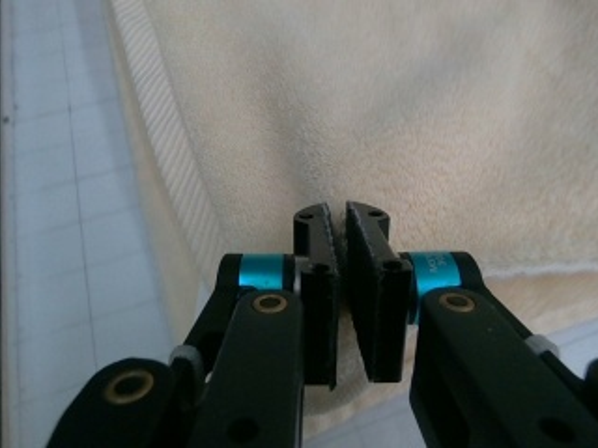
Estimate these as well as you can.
[INFO] depth of the cloth at pixel [481, 112]: 6.8 in
[INFO] point [47, 170] distance from lens: 6.3 in
[INFO] lens-to-point [225, 195] distance: 5.8 in
[INFO] point [412, 280] or point [210, 126] farther away: point [210, 126]
[INFO] camera depth of the ribbed hem at pixel [170, 152]: 6.3 in
[INFO] point [357, 58] minus point [58, 189] depth: 1.0 in
[INFO] point [469, 392] distance from lens: 2.2 in
